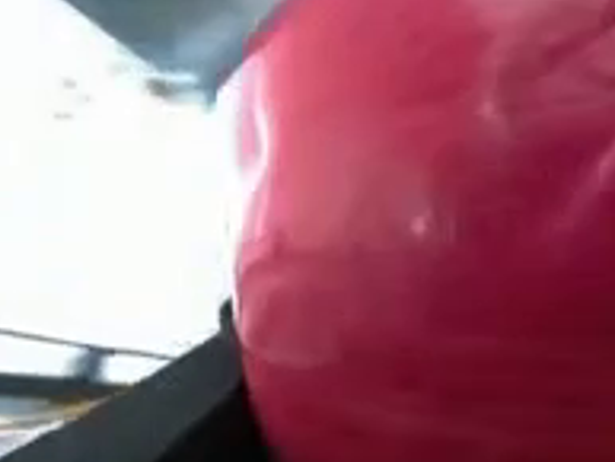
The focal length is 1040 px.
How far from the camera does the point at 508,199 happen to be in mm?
72

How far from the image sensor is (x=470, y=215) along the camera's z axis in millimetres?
72

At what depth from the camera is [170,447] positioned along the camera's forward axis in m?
0.08

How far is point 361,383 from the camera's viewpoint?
7.8 centimetres

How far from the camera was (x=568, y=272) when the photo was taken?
0.07m

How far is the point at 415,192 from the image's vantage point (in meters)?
0.07

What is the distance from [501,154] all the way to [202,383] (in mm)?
32

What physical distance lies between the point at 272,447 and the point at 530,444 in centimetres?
2.3

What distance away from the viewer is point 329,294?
0.254ft

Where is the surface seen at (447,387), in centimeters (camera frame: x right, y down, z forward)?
(1.0, 1.1, 7.5)

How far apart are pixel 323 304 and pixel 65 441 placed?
0.02 m

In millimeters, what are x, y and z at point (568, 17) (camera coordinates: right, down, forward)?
(19, -16, 74)

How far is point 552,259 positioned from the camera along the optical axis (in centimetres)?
7.1

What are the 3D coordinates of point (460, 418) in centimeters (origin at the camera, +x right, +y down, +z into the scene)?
(1.1, 1.4, 7.6)

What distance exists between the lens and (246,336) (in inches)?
3.35
